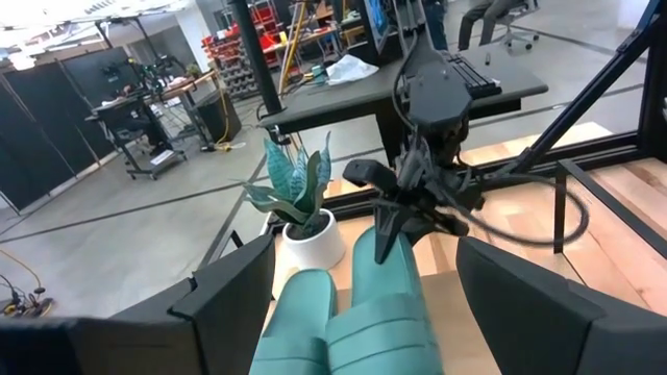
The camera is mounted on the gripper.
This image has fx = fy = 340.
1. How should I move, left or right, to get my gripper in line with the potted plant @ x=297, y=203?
Left
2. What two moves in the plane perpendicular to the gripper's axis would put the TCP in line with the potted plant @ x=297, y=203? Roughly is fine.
3 in left, 6 in down
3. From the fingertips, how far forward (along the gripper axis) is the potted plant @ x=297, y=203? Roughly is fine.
15 in
